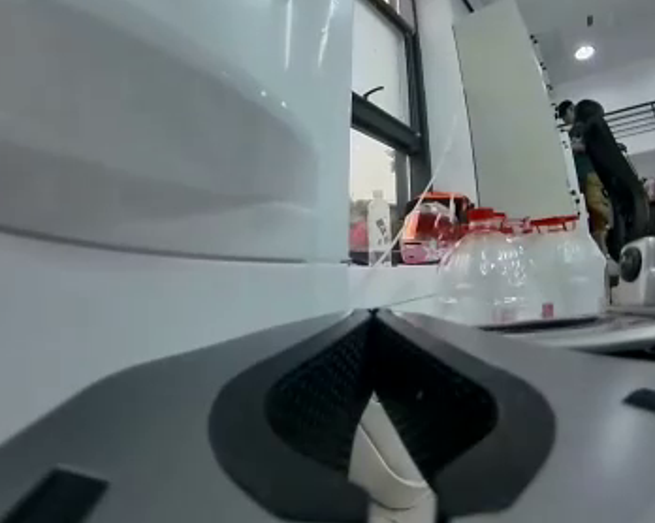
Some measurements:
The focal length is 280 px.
Ranking the spot at (503, 153) and the spot at (273, 40) by depth, the farther comes out as the spot at (503, 153).
From the viewpoint of this photo, the spot at (207, 384) is 81 mm away.
The spot at (479, 194) lies at roughly 1196 mm from the camera.
As far as I can tell, the spot at (375, 10) is 1176 mm from the camera.
Relative to the camera, the spot at (450, 40) sits at a depth of 1217 mm.
The depth of the spot at (458, 269) is 611 mm.
